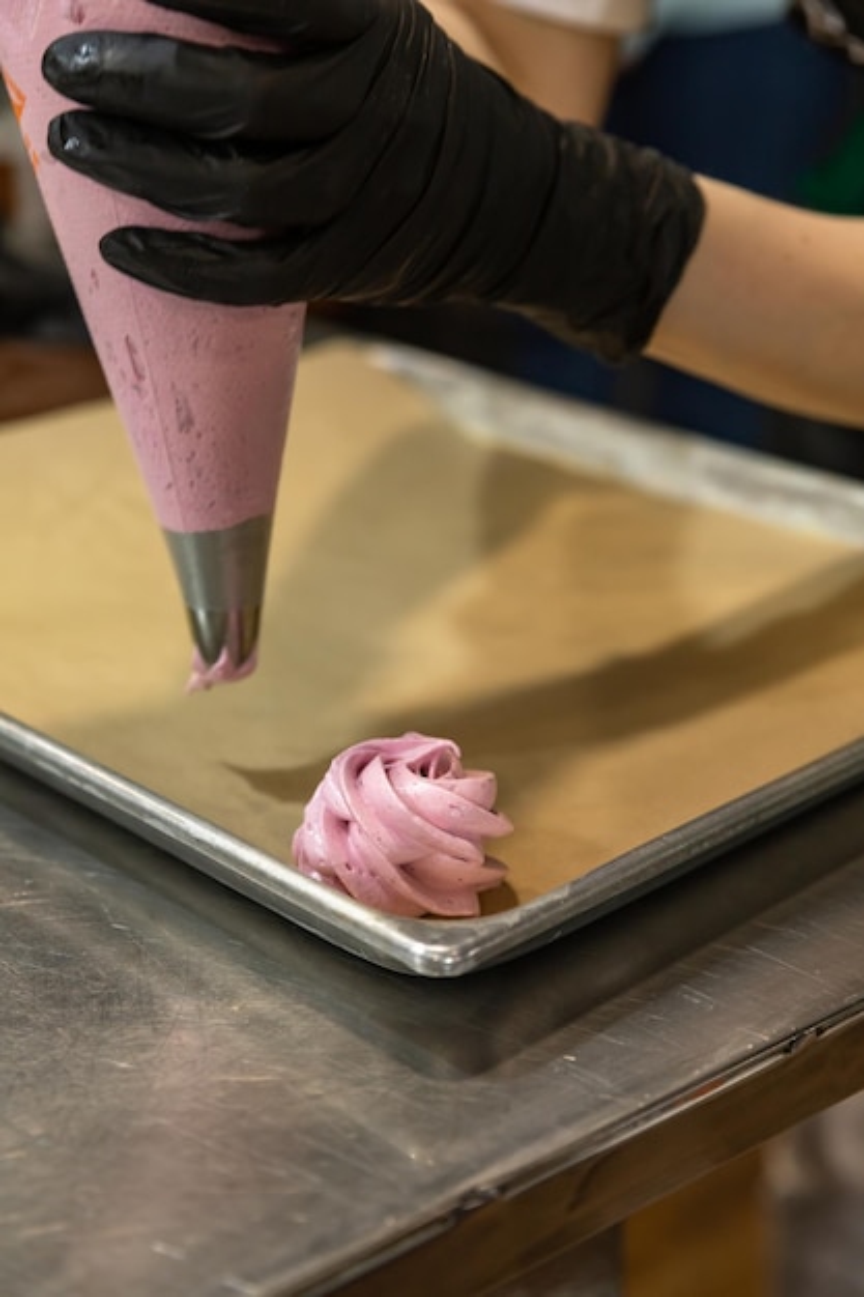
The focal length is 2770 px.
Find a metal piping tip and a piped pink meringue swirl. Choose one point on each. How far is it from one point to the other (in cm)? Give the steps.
Metal piping tip: at (222, 587), depth ≈ 85.5 cm
Piped pink meringue swirl: at (402, 827), depth ≈ 76.3 cm
Gap in the image plane ≈ 8.9 cm
Depth gap = 85.5 - 76.3 = 9.2 cm
Total distance = sqrt(gap in the image plane^2 + depth gap^2) = sqrt(8.9^2 + 9.2^2) = 12.8 cm
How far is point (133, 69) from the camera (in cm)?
73.2
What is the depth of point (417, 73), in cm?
78.7
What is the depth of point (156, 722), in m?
0.90
